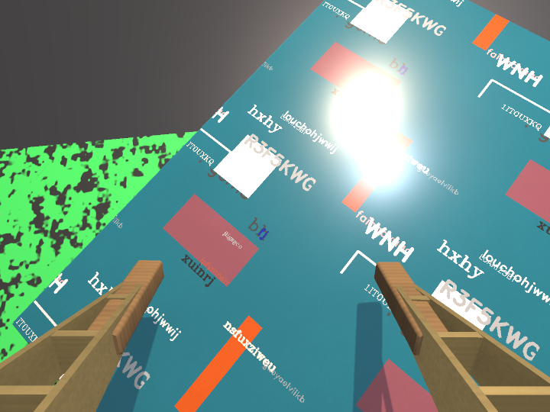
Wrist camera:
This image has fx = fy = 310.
Prompt: The book seen at (328, 202) closer than 19cm to the lens? (Y/N)
Response: Y

Prompt: Pixel (31, 109) closer than 30cm to the lens? (Y/N)
Response: Y

Prompt: Pixel (241, 265) closer than 9cm to the lens? (Y/N)
Response: N

Prompt: Pixel (19, 69) closer than 7.5cm to the lens? (Y/N)
Response: N

Prompt: Pixel (43, 72) closer than 12cm to the lens? (Y/N)
Response: N

Prompt: Pixel (183, 69) closer than 31cm to the lens? (Y/N)
Response: Y

